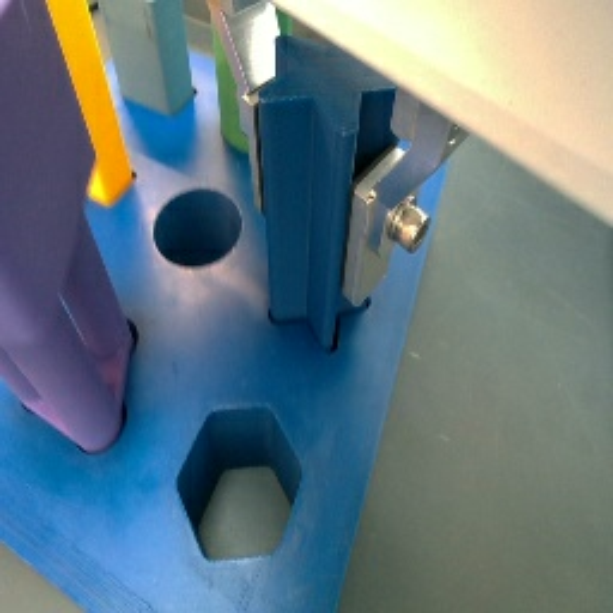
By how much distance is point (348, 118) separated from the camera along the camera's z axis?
0.351 ft

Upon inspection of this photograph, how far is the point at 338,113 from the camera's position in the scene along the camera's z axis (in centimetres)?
10.8

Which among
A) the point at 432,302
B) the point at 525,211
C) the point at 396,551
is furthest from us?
the point at 525,211

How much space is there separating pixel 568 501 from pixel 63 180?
9.67 inches

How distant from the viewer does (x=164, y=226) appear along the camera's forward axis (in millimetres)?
203

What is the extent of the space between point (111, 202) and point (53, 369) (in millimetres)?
112

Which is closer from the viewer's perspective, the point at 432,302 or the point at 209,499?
the point at 209,499

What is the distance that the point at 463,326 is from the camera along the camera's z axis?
0.239m

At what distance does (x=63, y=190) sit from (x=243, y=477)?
5.05 inches

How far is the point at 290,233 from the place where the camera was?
5.38 inches

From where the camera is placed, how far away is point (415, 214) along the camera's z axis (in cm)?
11.6

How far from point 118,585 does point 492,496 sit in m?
0.173

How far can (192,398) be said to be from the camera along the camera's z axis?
0.492 feet

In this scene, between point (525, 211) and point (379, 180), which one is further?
point (525, 211)

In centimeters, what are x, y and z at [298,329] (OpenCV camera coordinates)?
(-0.1, 0.8, 16.8)

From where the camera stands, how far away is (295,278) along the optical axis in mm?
149

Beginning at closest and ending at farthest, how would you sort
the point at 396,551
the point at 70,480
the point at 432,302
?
the point at 70,480 < the point at 396,551 < the point at 432,302

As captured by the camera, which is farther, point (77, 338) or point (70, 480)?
point (70, 480)

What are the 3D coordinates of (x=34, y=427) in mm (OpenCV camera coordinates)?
(-101, 35, 142)

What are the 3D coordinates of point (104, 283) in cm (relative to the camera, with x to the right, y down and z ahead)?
(-7.0, -0.6, 13.3)

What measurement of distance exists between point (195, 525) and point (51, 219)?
0.390ft

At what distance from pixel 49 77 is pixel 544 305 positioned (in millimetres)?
282

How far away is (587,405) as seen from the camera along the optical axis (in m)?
0.219
